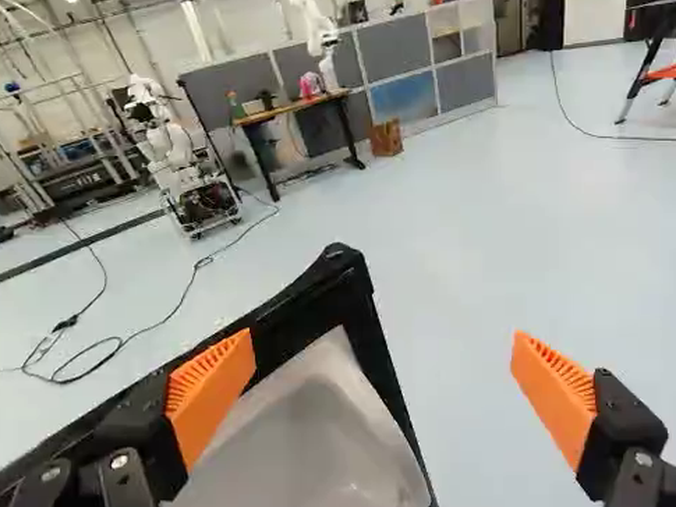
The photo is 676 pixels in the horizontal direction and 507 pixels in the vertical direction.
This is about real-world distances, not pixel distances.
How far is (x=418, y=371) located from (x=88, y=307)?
221.6 cm

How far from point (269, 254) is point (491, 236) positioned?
4.474 ft

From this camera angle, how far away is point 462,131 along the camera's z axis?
3556 millimetres

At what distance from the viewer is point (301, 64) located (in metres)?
3.349

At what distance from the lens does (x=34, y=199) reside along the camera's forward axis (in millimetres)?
4709

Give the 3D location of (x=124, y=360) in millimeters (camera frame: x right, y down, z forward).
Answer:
(-978, 500, 1679)

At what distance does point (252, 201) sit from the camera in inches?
132.86

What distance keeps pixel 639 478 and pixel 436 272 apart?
4.917ft

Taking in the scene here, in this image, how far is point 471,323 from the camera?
1.191 meters

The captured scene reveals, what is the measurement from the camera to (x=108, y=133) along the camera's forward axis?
15.918 feet

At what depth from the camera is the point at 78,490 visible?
0.108m

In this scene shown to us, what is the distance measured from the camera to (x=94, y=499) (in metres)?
0.108

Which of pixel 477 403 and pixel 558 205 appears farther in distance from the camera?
pixel 558 205

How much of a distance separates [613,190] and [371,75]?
2.757 metres

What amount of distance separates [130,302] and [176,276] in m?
0.290

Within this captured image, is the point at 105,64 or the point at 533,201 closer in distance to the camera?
the point at 533,201

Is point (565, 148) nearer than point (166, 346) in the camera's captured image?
No

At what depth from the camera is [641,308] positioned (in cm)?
100.3

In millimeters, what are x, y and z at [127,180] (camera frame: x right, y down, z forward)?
(-2805, -980, 4963)

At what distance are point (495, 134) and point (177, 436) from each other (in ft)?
12.004

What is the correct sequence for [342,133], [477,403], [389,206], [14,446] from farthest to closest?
[342,133], [389,206], [14,446], [477,403]

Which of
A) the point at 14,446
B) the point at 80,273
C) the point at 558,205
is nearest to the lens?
the point at 14,446

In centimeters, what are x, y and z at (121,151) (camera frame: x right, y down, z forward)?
(-280.9, -134.3, 485.4)
